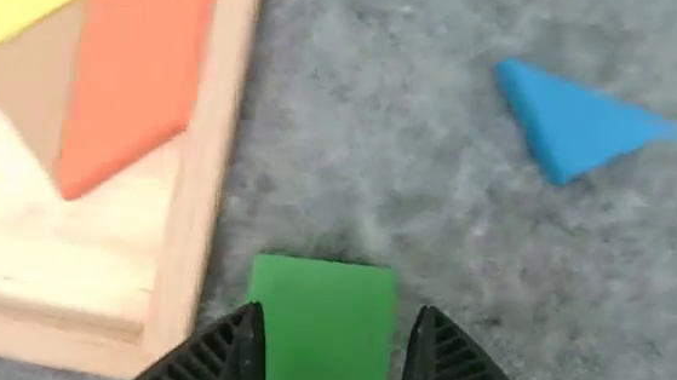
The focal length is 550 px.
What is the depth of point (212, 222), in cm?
13.8
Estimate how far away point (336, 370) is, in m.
0.13
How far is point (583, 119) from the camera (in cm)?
14.2
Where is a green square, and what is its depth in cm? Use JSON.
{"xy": [322, 334], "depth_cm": 13.4}
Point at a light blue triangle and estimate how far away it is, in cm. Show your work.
Position in the image: (573, 125)
Opposite edges: (557, 183), (593, 89)
Size in the image = √((593 - 557)² + (183 - 89)²) = 101 px
Physical size ≈ 2.6 cm
Depth = focal length · physical size / size in the image = 550 · 2.6 / 101 = 14.2 cm
